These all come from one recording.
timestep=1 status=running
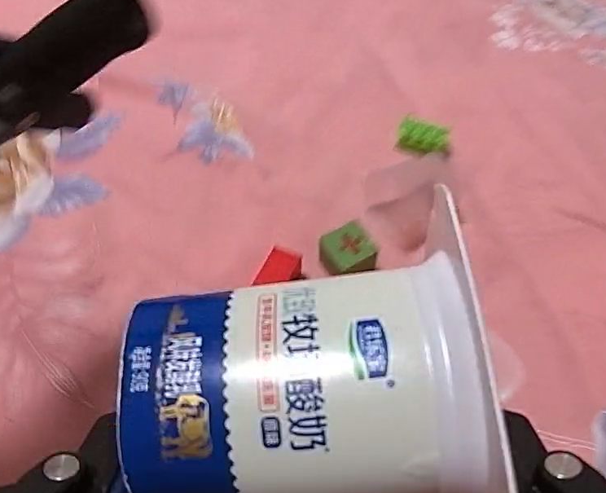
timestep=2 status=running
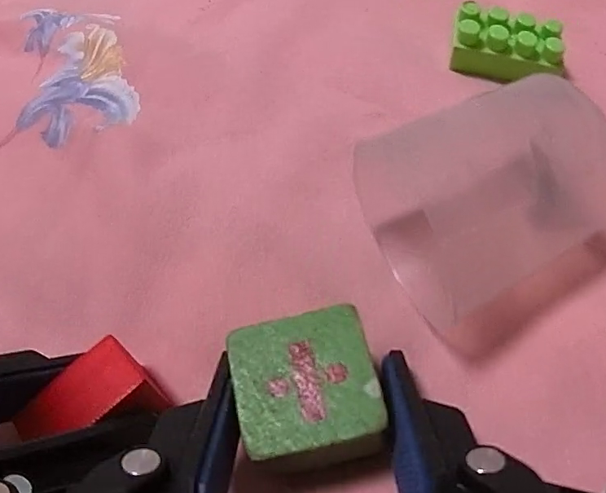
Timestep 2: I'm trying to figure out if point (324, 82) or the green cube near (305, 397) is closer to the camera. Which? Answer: the green cube near (305, 397)
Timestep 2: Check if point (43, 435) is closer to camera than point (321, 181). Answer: yes
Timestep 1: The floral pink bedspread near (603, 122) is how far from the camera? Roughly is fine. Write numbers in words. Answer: four hundred fifty-four millimetres
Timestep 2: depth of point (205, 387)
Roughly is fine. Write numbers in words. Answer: one hundred twenty-three millimetres
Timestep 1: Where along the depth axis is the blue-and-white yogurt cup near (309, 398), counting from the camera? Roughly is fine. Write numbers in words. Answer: seventy-two millimetres
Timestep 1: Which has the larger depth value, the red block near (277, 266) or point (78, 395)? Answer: the red block near (277, 266)
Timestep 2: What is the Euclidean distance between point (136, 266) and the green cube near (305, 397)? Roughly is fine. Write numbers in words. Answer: seventy-six millimetres
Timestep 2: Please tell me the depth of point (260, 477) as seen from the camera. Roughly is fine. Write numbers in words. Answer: one hundred ten millimetres
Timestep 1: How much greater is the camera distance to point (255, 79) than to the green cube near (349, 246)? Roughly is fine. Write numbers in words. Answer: one hundred thirty-nine millimetres
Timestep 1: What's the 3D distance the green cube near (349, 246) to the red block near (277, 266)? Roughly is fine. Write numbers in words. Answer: forty-eight millimetres
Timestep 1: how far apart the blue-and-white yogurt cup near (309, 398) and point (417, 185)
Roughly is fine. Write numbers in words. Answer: three hundred thirty-six millimetres
